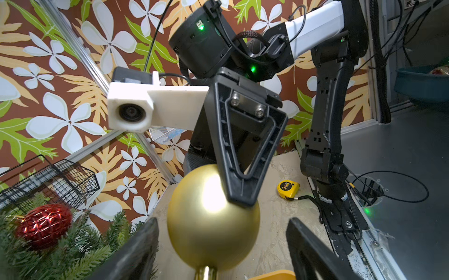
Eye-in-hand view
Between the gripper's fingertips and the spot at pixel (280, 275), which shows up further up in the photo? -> The gripper's fingertips.
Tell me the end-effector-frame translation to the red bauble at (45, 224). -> Left 9.3 inches, down 4.0 inches, forward 3.0 inches.
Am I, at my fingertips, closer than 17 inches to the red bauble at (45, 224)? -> Yep.
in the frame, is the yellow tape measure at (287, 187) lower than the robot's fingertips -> Nope.
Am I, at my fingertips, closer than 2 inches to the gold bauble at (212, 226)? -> Yep.
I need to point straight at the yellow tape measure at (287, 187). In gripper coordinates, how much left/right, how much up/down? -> Right 7.9 inches, down 10.2 inches.
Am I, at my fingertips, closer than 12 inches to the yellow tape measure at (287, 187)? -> Nope.
